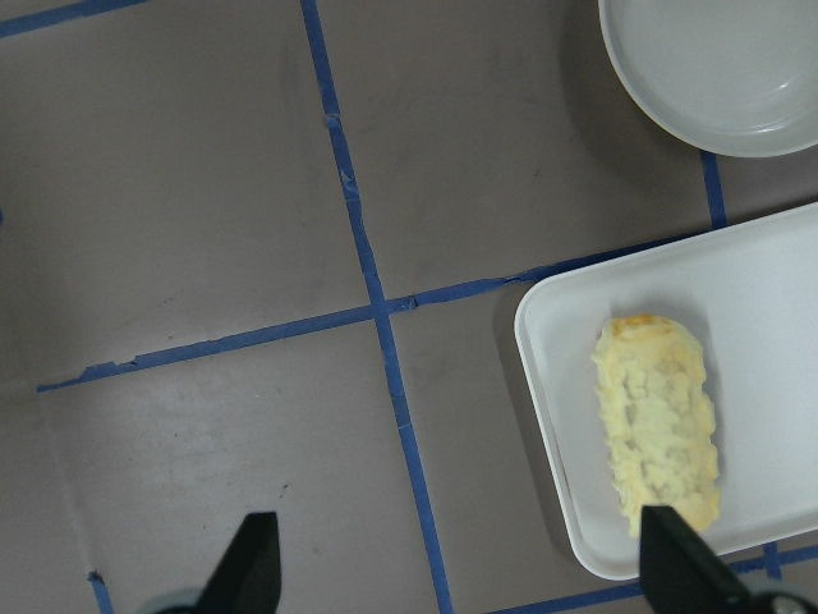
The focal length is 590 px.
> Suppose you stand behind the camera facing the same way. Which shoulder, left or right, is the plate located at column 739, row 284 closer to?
right
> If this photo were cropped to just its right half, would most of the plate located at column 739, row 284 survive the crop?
yes
